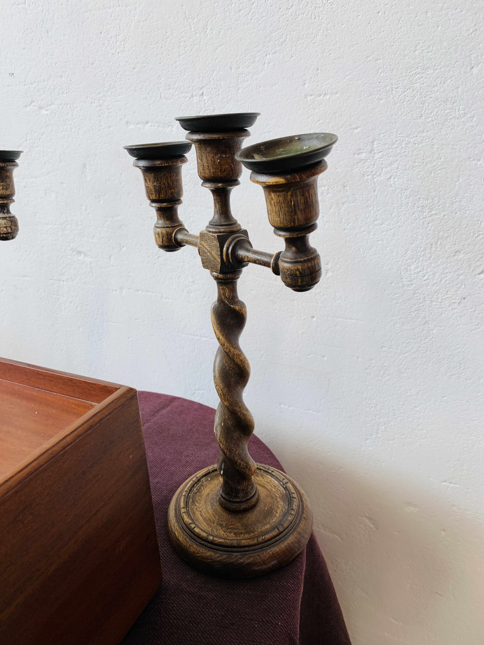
Query: What is the true 3D distance from the wooden candelabra at (238,486) to the twisted wooden stem at (231,398)?
A: 136 millimeters B: 83 millimeters
Result: B
Query: From where this photo was taken, how far away is the wooden candelabra at (238,486)?
A: 284 millimeters B: 568 millimeters
Result: B
Query: Can you tell me whether the surface at (357,278) or the twisted wooden stem at (231,398) is closer to the camera?
A: the surface at (357,278) B: the twisted wooden stem at (231,398)
Result: B
Query: For this image, determine the depth of the surface at (25,378).
A: 520 millimeters B: 241 millimeters
Result: A
